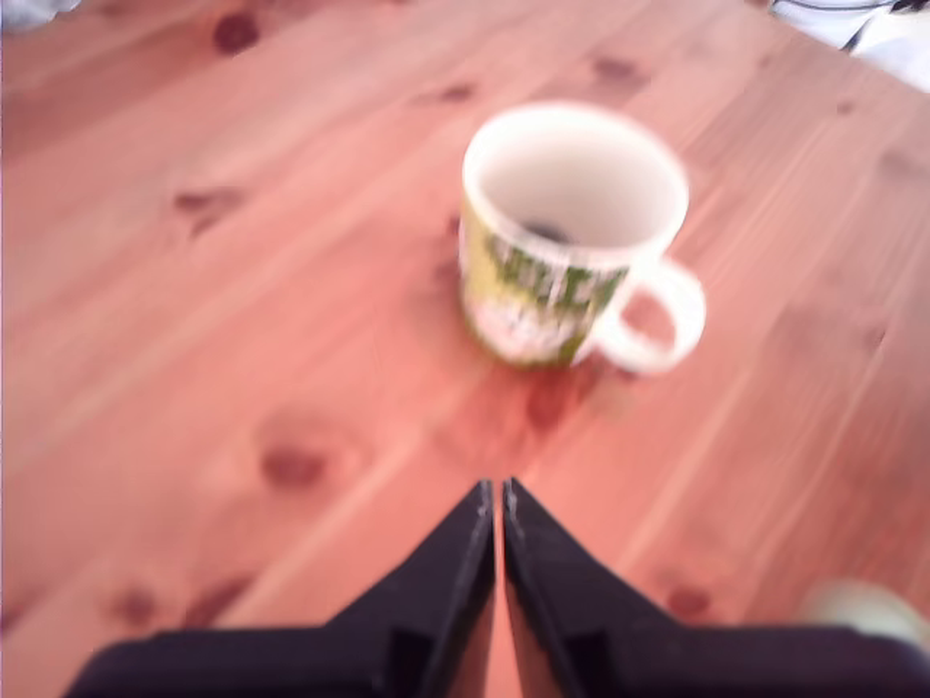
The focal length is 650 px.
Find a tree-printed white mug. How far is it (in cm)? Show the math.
Pixel: (576, 202)
Endpoints: (577, 360), (592, 108)
Size in the image = sqrt((592 - 577)^2 + (360 - 108)^2) = 252 px
Real size: about 10.2 cm
Distance from the camera = focal length * real size / size in the image = 650 * 10.2 / 252 = 26.3 cm
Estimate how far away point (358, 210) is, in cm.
32.3
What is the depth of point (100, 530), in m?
0.227
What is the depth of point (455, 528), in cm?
10.4
